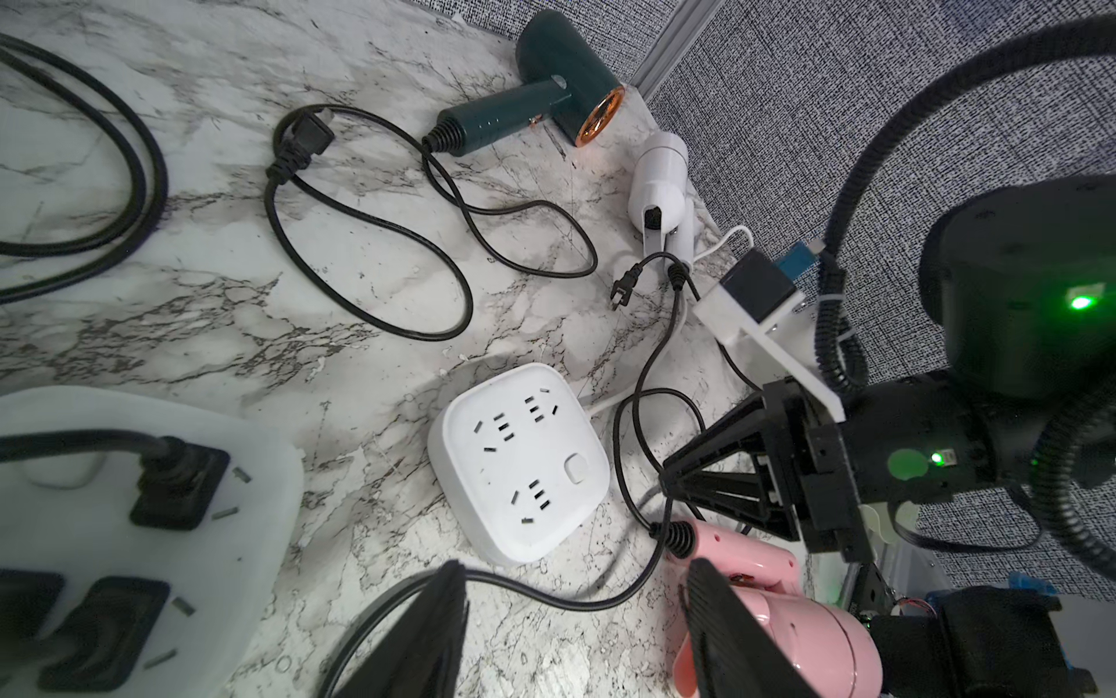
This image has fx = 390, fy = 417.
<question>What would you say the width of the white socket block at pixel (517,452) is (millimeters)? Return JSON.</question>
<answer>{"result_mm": 97}</answer>
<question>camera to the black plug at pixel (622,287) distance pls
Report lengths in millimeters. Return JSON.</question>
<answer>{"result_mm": 372}</answer>
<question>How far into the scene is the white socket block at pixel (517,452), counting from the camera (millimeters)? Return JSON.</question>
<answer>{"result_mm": 222}</answer>
